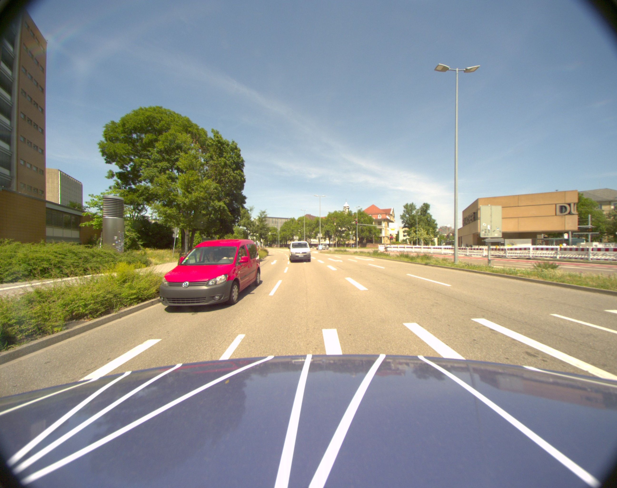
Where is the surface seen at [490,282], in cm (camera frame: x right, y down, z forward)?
(702, 140, 843)

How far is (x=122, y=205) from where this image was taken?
516 inches

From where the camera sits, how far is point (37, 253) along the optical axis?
959cm

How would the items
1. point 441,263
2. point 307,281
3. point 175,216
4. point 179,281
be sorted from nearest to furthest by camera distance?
point 179,281
point 175,216
point 307,281
point 441,263

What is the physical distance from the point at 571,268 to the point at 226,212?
29.8 meters

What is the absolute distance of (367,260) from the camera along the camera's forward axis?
21.3 m

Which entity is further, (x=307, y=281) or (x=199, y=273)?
(x=307, y=281)

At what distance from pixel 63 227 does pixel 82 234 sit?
10.3 ft

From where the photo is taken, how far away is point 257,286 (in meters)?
8.29

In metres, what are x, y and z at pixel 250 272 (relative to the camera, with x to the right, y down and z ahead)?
(-2.02, 0.88, 7.34)

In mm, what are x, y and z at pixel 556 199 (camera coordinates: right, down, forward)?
(29491, -5557, 25920)

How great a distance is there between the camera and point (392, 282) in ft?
29.6

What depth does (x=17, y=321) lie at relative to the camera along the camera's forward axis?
357cm

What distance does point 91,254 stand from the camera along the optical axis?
36.2ft

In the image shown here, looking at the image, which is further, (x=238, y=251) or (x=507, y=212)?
(x=507, y=212)

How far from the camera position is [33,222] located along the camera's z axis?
16.2 meters

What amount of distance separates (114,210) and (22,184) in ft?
129

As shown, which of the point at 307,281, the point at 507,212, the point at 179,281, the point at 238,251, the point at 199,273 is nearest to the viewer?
the point at 179,281

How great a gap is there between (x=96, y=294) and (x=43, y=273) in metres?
7.57

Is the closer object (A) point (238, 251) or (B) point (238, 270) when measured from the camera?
(B) point (238, 270)

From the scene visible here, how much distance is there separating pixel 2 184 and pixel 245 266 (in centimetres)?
4770

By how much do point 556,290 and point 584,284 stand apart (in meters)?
1.56

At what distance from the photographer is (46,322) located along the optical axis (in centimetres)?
373
